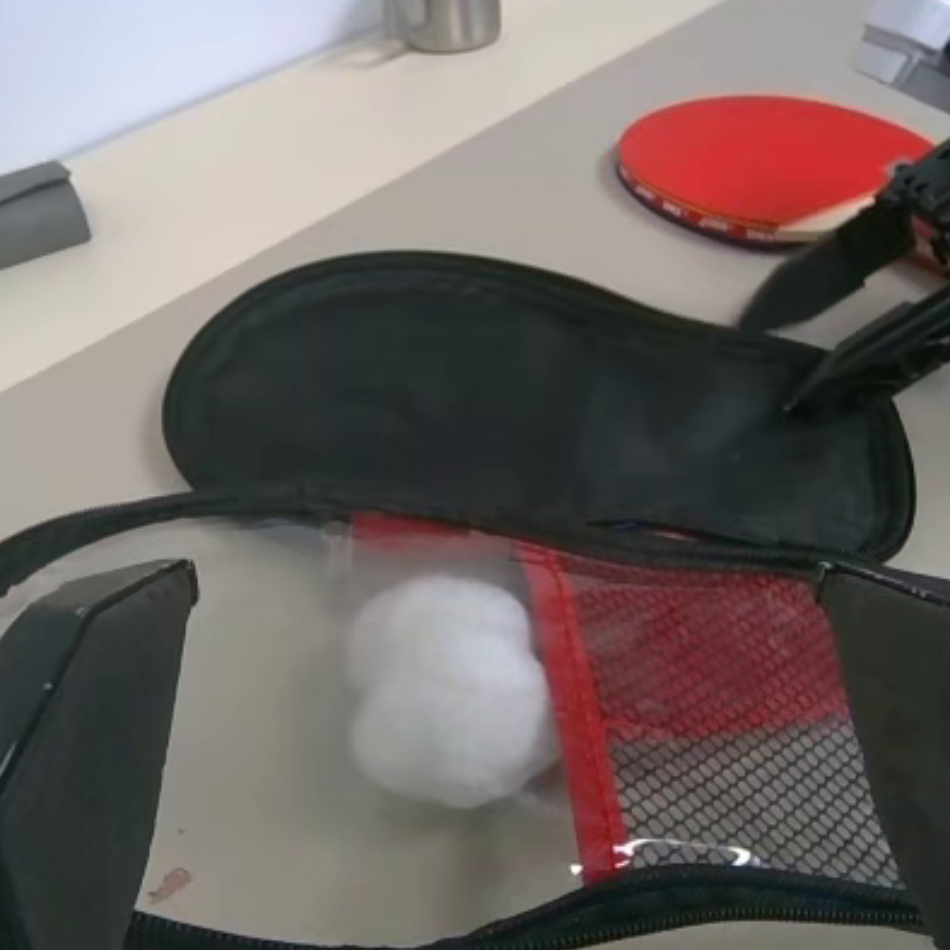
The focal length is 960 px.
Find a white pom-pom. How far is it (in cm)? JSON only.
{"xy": [449, 729], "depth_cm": 22.6}
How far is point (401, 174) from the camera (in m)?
0.52
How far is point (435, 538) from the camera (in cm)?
28.7
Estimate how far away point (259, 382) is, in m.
0.38
